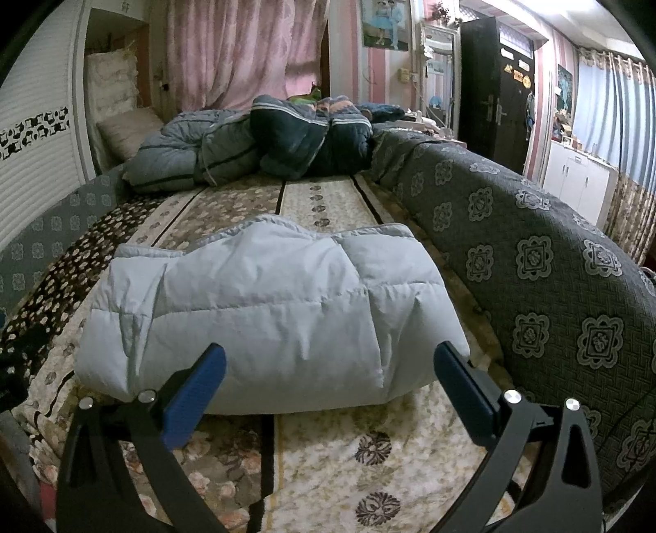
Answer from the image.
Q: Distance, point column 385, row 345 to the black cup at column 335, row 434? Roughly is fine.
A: Not in the image.
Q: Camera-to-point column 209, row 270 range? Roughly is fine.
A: Around 29 centimeters.
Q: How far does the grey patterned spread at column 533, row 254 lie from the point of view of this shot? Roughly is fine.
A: Around 30 centimeters.
